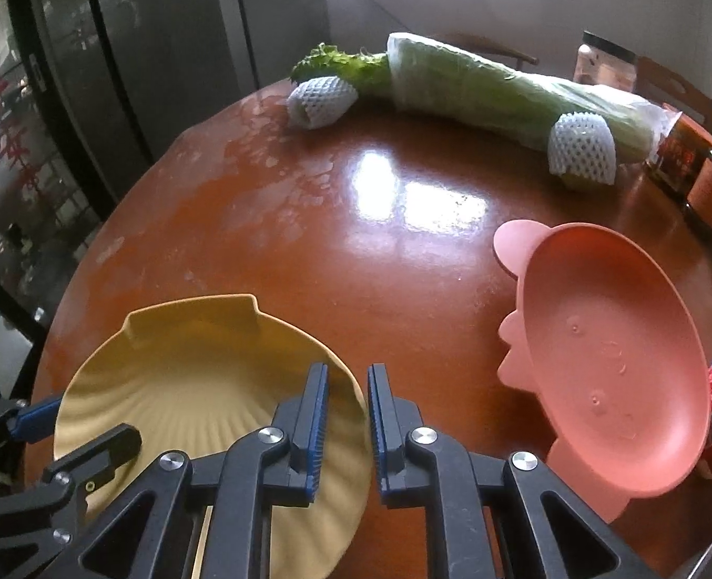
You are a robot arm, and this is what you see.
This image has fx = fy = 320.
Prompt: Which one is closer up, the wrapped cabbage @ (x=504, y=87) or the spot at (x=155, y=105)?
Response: the wrapped cabbage @ (x=504, y=87)

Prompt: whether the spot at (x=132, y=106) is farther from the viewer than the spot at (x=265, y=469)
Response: yes

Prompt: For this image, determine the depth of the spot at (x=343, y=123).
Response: ~30.0 cm

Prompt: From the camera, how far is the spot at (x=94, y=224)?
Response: ~126.1 cm

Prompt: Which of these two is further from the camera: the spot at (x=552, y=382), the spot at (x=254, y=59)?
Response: the spot at (x=254, y=59)

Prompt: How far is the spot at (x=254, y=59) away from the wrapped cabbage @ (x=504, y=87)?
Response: ~71.7 cm

